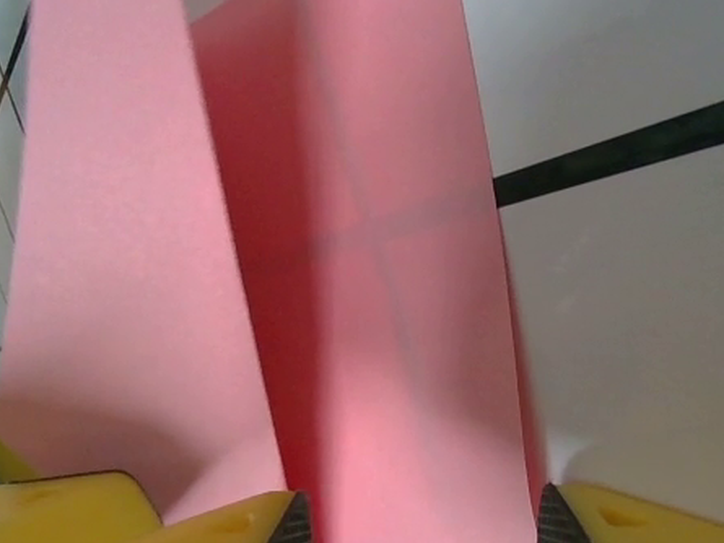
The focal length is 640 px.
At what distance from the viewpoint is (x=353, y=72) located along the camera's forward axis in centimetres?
10.0

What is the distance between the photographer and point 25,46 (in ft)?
0.76

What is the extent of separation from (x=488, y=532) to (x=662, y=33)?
0.08m

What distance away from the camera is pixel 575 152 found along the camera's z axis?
0.243 ft

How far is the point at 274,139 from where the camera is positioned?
4.82 inches

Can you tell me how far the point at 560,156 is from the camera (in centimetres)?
7.6

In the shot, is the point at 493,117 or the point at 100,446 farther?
the point at 100,446

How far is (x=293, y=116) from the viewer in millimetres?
116

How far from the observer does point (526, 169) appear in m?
0.08

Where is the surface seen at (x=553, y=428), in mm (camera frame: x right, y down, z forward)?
(27, 22, 89)

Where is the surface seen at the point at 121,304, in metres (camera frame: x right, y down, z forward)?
(-0.041, 0.006, 0.113)

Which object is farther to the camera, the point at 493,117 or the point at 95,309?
the point at 95,309

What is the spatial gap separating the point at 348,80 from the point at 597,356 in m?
0.06

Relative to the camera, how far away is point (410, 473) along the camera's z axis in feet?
0.39

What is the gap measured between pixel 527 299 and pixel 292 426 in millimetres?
82

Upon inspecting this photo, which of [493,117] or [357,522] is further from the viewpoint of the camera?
[357,522]

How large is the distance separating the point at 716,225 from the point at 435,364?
0.05 meters

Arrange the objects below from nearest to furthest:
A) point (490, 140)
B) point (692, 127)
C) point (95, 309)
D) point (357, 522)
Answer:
point (692, 127) → point (490, 140) → point (95, 309) → point (357, 522)

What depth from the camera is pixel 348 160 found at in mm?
107

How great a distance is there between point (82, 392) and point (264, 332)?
0.04 meters

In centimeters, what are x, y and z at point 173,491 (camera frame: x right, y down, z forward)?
(-3.5, 4.1, 12.1)

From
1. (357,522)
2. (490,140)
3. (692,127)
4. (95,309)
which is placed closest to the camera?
(692,127)

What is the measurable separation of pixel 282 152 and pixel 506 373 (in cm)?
5.9
